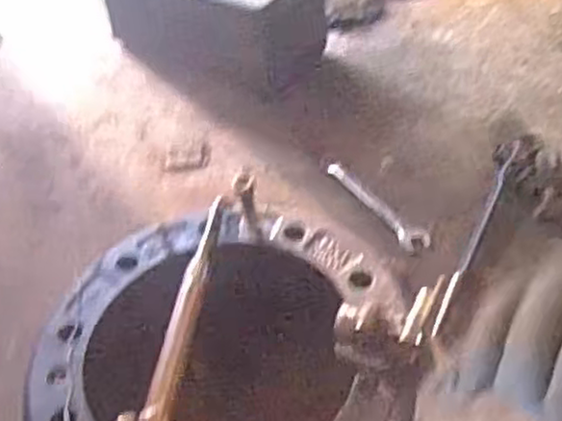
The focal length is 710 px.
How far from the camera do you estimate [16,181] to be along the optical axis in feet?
4.344

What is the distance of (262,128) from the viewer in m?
1.353

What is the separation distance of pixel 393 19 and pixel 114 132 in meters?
0.635

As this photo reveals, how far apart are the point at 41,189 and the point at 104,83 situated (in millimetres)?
309

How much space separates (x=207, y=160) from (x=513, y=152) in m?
0.536

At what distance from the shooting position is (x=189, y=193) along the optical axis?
1.275 metres

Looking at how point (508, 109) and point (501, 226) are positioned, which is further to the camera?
point (508, 109)

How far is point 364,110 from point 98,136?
0.516 metres

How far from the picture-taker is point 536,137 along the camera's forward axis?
4.054 ft

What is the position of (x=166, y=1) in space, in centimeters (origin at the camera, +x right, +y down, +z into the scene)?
(-21.9, -40.3, 137.6)

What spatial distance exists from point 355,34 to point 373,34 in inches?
1.53

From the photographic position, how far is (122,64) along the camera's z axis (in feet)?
5.083

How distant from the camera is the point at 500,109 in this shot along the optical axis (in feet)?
4.402

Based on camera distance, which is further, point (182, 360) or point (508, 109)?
point (508, 109)

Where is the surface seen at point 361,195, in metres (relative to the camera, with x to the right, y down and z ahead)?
(0.135, -0.025, 1.199)

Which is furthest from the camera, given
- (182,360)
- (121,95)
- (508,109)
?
(121,95)

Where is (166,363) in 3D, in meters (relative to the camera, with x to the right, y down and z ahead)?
(-0.114, 0.152, 0.710)

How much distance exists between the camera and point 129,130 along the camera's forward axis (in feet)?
4.547

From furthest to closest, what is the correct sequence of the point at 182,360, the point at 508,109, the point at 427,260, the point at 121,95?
the point at 121,95, the point at 508,109, the point at 427,260, the point at 182,360

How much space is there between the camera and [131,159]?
4.383 ft

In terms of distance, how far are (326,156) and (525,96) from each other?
0.401m

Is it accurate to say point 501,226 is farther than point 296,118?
No

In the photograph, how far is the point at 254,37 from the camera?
1.349 metres
